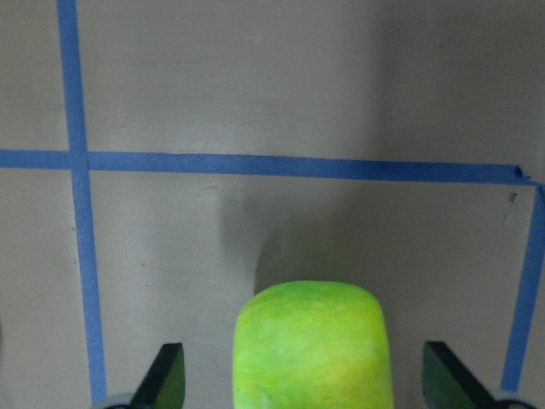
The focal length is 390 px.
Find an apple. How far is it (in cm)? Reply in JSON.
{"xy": [311, 347], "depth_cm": 15.6}
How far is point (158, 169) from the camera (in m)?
0.207
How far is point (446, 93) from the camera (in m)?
0.189
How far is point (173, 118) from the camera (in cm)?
20.0
